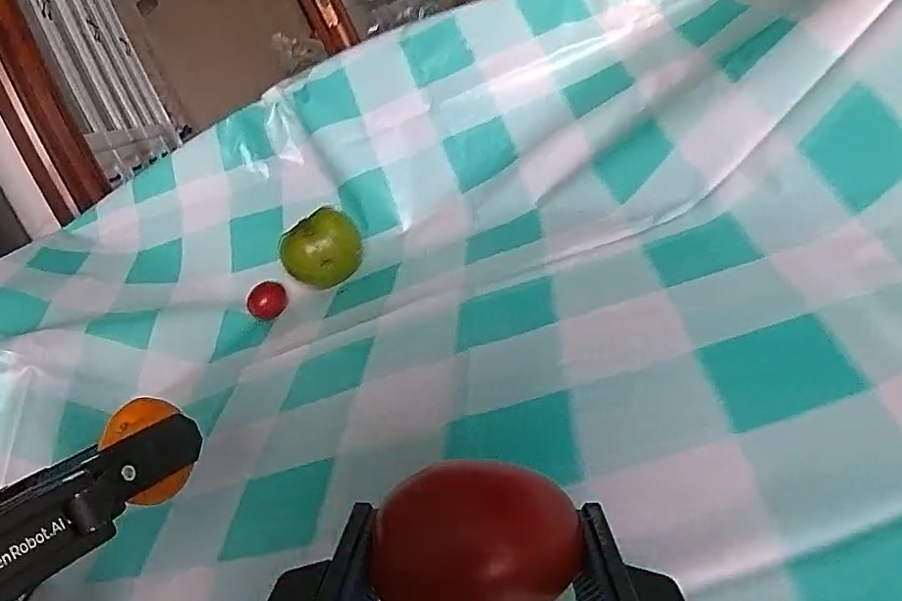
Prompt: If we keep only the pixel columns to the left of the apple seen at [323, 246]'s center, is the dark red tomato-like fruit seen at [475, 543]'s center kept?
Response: no

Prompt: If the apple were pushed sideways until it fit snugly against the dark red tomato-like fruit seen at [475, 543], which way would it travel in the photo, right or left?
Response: right

